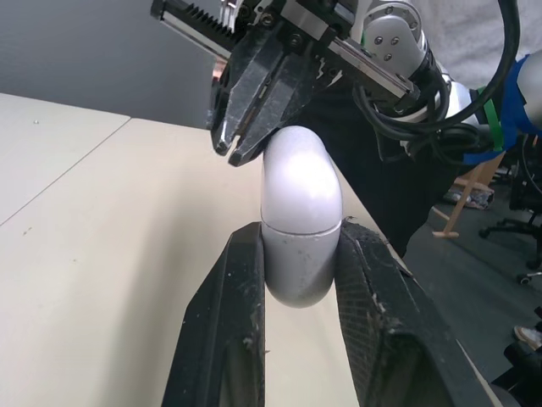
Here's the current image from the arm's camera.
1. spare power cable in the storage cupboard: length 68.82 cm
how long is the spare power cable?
The spare power cable is 68.82 cm long.
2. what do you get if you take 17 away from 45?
28
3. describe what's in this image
A wrist camera view shows a dark two-finger gripper around a smooth white capsule-shaped object over a pale tabletop, with a second robot gripper touching its top and a person standing behind.
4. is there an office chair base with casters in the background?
Yes, on the right
5. How far away from the viewer does point [312, 34] sit? (in centimetres) Round it. Just the number.
13
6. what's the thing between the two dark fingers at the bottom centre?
A white capsule-shaped object with a seam
7. Where along the depth axis is the point at [300, 204], counting from the camera? (in centimetres) Round it. Just the number.
8
